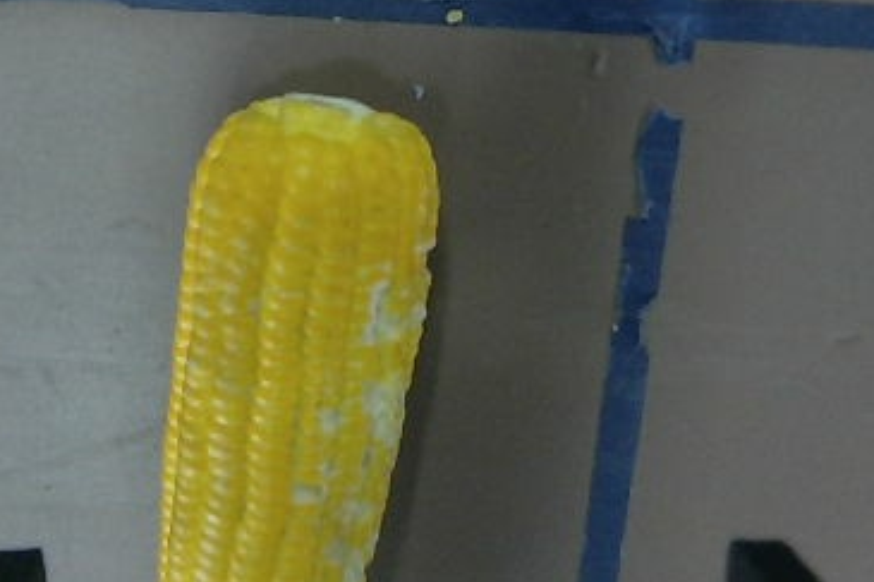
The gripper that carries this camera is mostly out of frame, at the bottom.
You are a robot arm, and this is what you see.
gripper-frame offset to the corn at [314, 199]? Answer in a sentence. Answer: Along the gripper's own axes, the corn is offset from the fingertips by 8mm to the left, 46mm up and 65mm forward.
